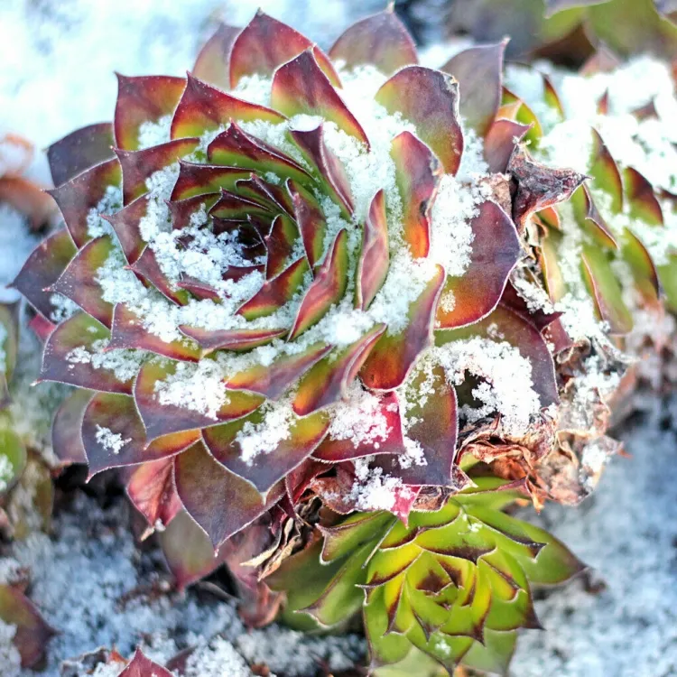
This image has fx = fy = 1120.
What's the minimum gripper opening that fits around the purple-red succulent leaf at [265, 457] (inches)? 0.7 inches.
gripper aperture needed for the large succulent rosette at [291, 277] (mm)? 97 millimeters.
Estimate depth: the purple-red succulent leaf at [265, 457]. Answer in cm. 18.1 centimeters.
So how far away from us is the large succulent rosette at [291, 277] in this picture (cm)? 17.9 centimeters.
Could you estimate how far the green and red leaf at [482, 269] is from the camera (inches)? 7.1 inches.
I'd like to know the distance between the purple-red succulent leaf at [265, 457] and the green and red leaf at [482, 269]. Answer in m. 0.046 meters.
